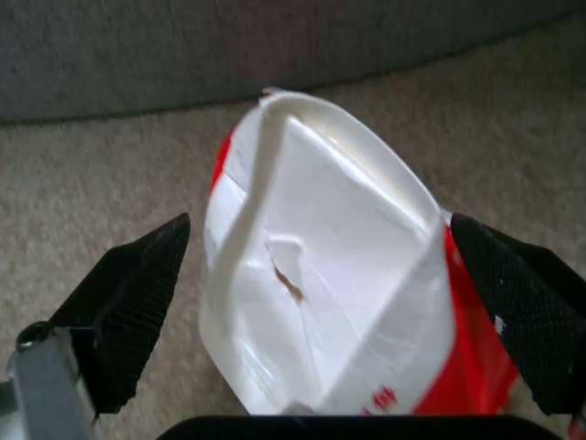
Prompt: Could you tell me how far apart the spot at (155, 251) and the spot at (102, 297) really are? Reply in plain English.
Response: approx 1.9 centimeters

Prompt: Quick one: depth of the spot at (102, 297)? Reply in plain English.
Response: I'd estimate 7.2 centimeters.

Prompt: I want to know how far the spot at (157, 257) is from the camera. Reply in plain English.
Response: Around 8.9 centimeters.

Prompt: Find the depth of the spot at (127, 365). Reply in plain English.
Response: I'd say 7.6 centimeters.

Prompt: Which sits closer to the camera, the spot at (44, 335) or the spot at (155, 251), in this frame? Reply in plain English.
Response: Looks like the spot at (44, 335).

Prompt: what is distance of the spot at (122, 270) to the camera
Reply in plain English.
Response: Close to 8.0 centimeters.

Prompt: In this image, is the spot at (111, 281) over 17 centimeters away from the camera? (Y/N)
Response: N

